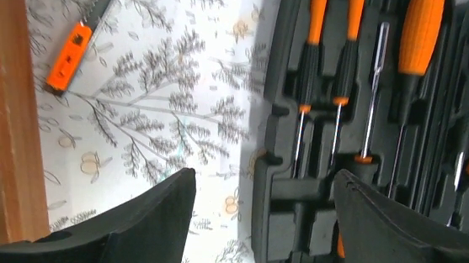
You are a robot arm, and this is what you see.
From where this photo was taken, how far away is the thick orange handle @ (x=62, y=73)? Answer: 18.0 cm
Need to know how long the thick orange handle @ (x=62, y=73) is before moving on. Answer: 3.9 cm
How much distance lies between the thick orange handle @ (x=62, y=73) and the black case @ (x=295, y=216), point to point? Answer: 17.4 cm
